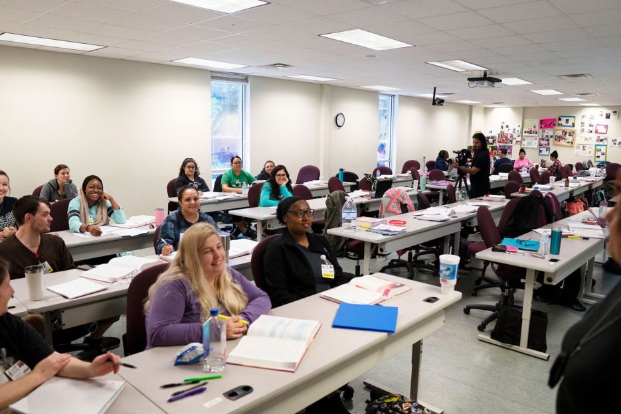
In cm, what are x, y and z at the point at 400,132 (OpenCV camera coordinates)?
(271, -224, 1369)

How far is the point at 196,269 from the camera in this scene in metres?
2.19

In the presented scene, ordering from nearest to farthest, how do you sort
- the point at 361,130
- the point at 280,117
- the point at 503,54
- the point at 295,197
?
the point at 295,197, the point at 503,54, the point at 280,117, the point at 361,130

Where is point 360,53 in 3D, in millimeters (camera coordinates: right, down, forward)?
(706, -2175, 6484)

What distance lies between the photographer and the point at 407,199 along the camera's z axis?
19.1ft

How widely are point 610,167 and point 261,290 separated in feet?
39.6

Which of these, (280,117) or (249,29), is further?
(280,117)

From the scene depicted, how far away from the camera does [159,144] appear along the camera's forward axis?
8409mm

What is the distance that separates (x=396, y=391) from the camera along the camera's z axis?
2980 millimetres

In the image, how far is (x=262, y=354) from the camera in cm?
183

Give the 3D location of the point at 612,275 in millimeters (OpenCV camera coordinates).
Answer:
(3830, 863, 5735)

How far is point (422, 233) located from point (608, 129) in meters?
12.8

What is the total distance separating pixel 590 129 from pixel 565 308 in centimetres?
1252

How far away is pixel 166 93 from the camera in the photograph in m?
8.38

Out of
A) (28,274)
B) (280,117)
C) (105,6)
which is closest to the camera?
(28,274)

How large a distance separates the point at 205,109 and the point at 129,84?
1.51m

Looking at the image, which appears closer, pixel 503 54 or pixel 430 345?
pixel 430 345

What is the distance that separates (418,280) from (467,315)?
40.2 inches

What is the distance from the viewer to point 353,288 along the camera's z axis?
8.69 ft

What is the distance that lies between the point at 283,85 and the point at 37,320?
329 inches

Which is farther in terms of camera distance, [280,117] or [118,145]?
[280,117]

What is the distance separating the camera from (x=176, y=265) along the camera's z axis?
7.24 ft

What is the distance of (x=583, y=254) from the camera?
13.0 feet
